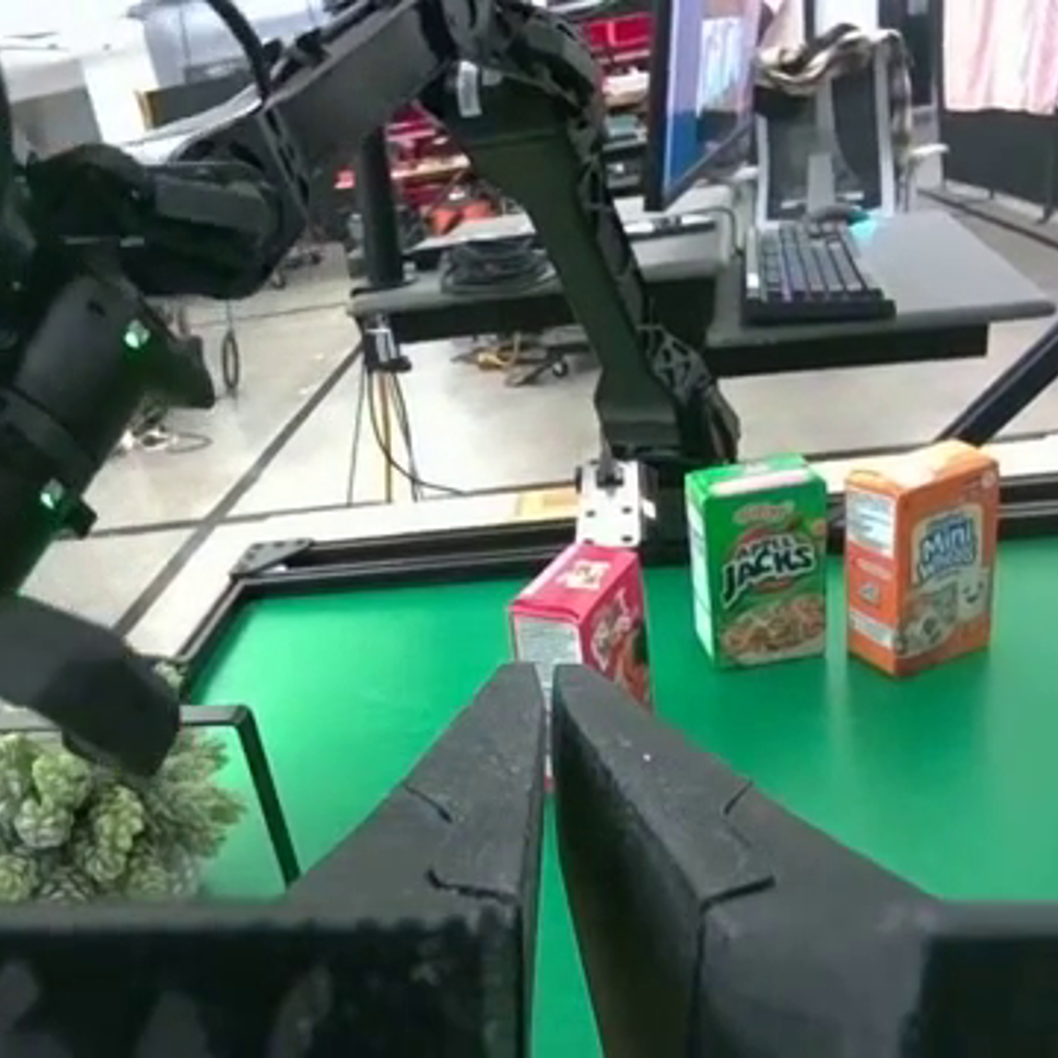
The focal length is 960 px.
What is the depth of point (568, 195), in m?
0.533
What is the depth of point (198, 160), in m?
0.326
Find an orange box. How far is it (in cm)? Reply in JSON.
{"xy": [924, 501], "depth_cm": 52.0}
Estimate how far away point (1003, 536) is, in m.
0.676
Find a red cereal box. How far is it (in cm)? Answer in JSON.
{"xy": [577, 612], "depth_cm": 45.9}
